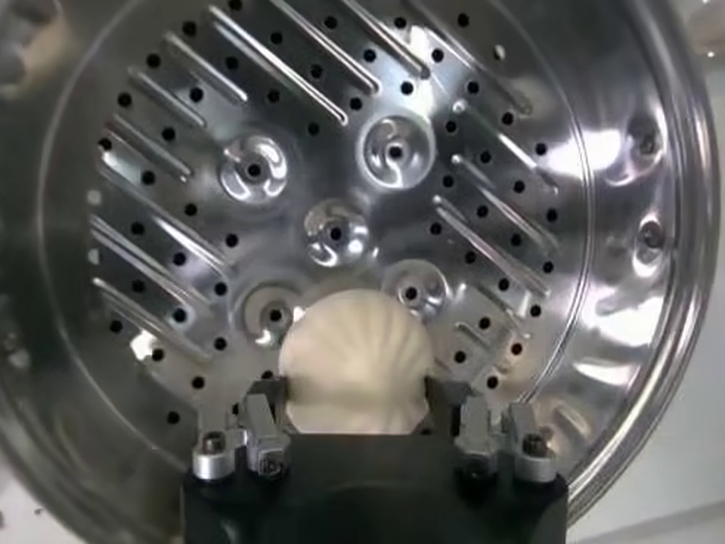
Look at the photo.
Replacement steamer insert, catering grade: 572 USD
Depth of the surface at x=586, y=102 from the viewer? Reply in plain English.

From the viewpoint of this photo, the surface at x=586, y=102 is 25.1 cm away.

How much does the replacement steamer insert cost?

The replacement steamer insert costs 572 USD.

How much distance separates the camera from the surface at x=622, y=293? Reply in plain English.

The distance between the lens and the surface at x=622, y=293 is 24.7 cm.

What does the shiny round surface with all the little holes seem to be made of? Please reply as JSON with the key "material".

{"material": "metal"}

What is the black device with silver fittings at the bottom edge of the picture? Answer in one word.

Gripper

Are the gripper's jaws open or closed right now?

The jaws are open, spread apart on either side of a pale object.

